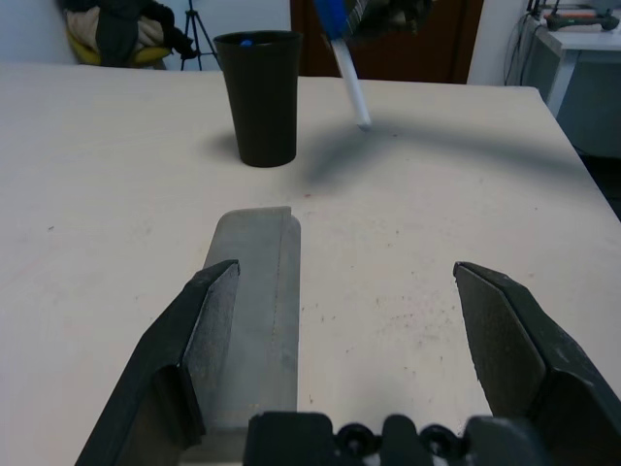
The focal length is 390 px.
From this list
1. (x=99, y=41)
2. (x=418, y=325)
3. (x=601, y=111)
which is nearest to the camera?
(x=418, y=325)

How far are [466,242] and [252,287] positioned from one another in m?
0.161

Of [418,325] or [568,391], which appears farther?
[418,325]

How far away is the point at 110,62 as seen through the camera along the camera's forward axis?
1358 mm

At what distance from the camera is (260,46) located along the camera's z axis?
1.011 ft

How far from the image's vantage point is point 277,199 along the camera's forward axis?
332mm

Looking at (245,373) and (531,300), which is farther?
(245,373)

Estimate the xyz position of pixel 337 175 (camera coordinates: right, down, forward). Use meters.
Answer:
(0.025, -0.058, 0.366)

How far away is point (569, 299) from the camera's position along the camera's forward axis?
0.225 meters

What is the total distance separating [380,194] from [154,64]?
157.0 centimetres

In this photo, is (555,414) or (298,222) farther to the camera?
(298,222)

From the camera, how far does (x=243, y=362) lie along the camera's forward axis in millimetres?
167

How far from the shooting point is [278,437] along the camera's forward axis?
58 mm

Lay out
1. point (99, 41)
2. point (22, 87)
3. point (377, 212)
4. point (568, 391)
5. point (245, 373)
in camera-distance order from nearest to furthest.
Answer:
1. point (568, 391)
2. point (245, 373)
3. point (377, 212)
4. point (22, 87)
5. point (99, 41)

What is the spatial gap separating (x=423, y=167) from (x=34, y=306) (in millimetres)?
333

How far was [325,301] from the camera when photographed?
0.756 ft

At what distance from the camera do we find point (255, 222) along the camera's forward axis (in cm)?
25.1

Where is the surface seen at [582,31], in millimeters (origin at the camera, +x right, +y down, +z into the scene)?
(904, -680, 1261)

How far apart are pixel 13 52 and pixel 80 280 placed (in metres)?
1.520

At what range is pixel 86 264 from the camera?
0.266 m

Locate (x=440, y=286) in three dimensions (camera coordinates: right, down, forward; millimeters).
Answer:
(80, 32, 238)

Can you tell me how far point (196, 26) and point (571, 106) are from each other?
1895mm

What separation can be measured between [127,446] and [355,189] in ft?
0.981
